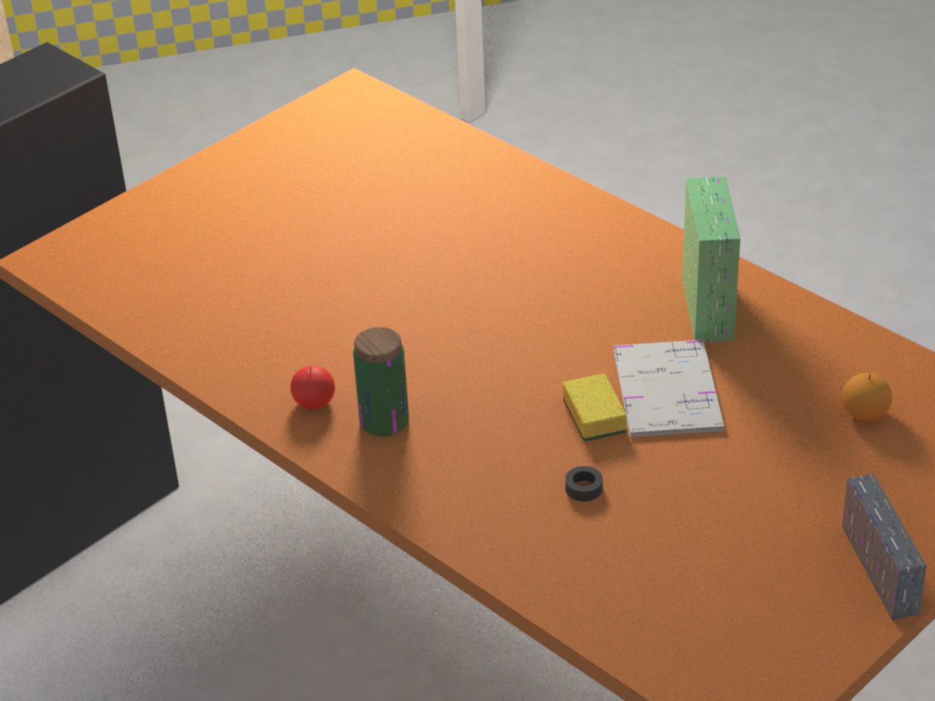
Depth comparison between the book at (668, 389) and the box at (883, 547): which is farther? -> the book
I need to know: is the spot at (402, 191) nearer the camera than the spot at (669, 420) is? -> no
So how far away from us is the spot at (693, 205) in this picture (feet)? Round it. -> 10 feet
checking depth order, the spot at (739, 38) or the spot at (391, 258) nearer the camera? -> the spot at (391, 258)
